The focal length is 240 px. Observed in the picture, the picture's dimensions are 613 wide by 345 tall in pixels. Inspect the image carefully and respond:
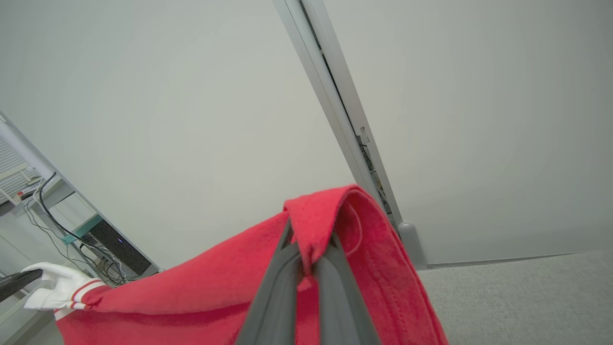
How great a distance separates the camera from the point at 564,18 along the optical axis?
0.269m
